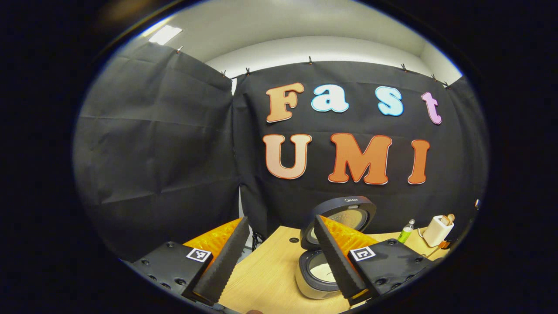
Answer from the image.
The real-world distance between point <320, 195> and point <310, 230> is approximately 0.474 metres.
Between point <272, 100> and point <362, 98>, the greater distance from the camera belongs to point <272, 100>.
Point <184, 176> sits 0.602 metres from the camera.
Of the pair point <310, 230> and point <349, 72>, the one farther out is point <349, 72>.
